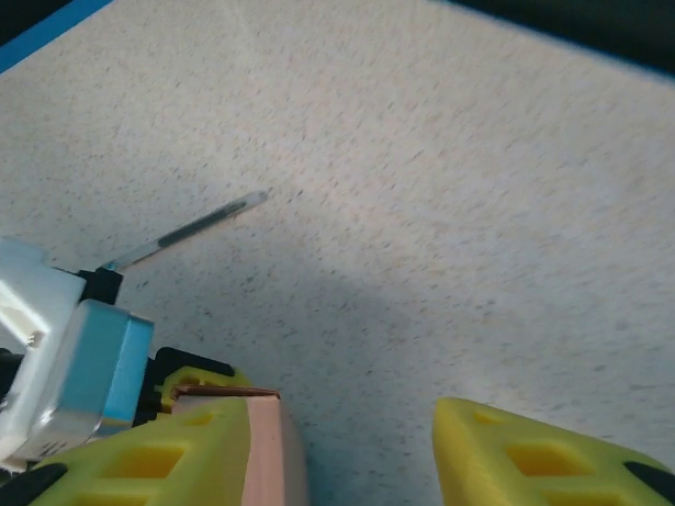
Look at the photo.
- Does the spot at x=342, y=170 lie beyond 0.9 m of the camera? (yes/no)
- no
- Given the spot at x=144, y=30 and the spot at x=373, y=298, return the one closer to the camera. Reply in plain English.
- The spot at x=373, y=298 is closer to the camera.
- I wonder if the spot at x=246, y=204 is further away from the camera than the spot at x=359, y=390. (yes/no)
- yes
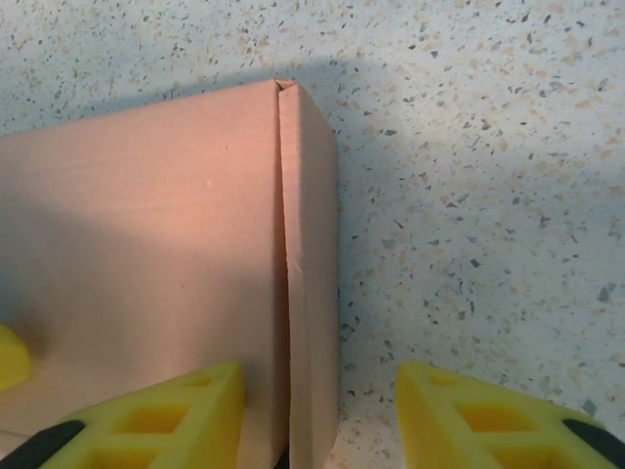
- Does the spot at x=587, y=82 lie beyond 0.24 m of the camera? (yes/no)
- no
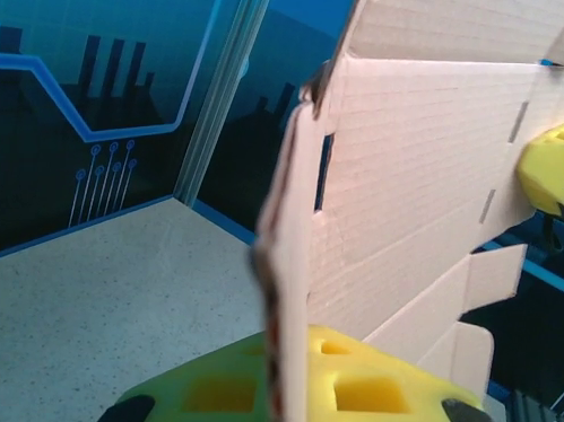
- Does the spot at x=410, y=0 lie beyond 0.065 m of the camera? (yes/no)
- yes
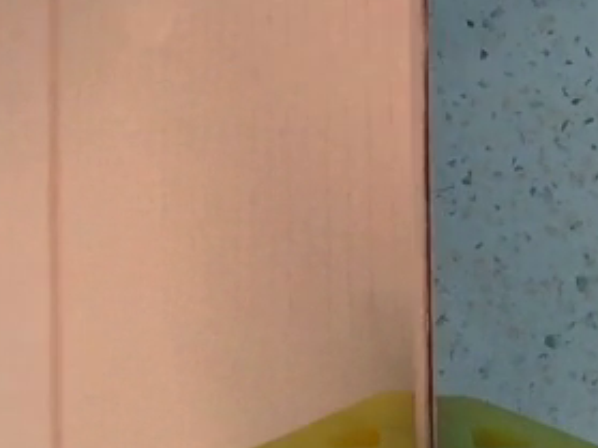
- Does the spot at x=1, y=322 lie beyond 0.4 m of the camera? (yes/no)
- no
